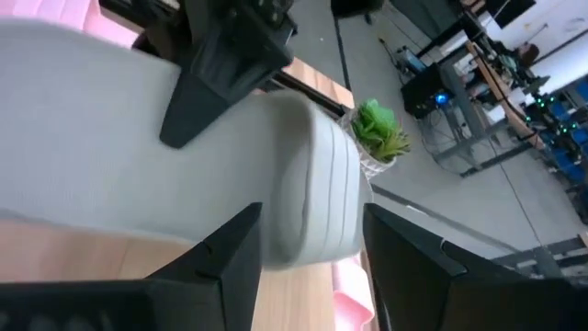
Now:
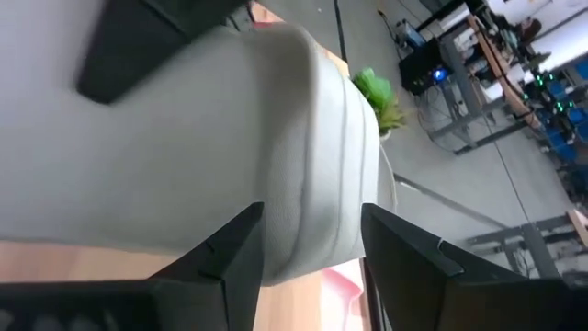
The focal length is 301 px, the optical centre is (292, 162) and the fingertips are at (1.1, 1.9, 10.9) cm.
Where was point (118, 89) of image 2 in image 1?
[185, 139]
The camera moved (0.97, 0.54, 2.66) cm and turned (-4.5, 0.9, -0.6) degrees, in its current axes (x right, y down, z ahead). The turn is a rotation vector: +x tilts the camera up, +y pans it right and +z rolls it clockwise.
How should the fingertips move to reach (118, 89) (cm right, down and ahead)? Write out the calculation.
Match in image 1: (185, 139)
Lens distortion: small
With the camera's turn undone = (185, 139) rotated by (4.5, -0.9, 0.6) degrees = (179, 114)
Shift in x = 179 - 118 = 61 px
Pixels from centre = 179 - 292 = -113 px
Depth = (focal length × move right - pixels from centre × move ahead) / shift = (301 × 0.97 - (-113) × 2.66) / 61 = (291.97 - (-300.58)) / 61 = 592.55 / 61 = 9.7 cm
Right of the camera = (x - centre x) × depth / focal length = (118 - 292) × 9.7 / 301 = -5.6 cm
Down from the camera = (y - centre y) × depth / focal length = (89 - 162) × 9.7 / 301 = -2.4 cm
From the fingertips = (right, down, depth) - fingertips = (-5.6, -2.4, 9.7) - (1.1, 1.9, 10.9) = (-6.7, -4.3, -1.2) cm
If I closed now, would that point be between the fingertips? no
